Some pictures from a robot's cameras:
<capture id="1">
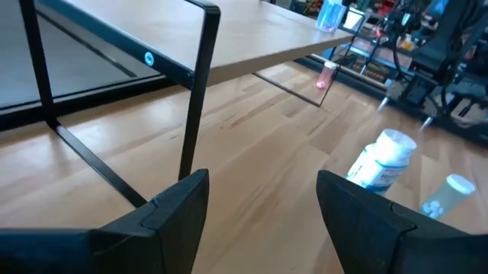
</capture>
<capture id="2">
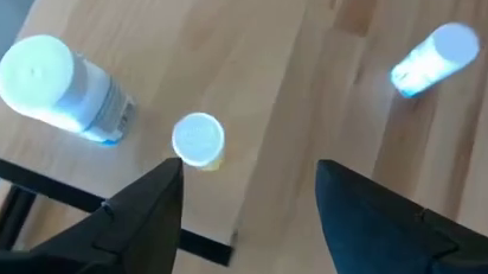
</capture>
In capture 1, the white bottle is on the right.
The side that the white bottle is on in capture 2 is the left.
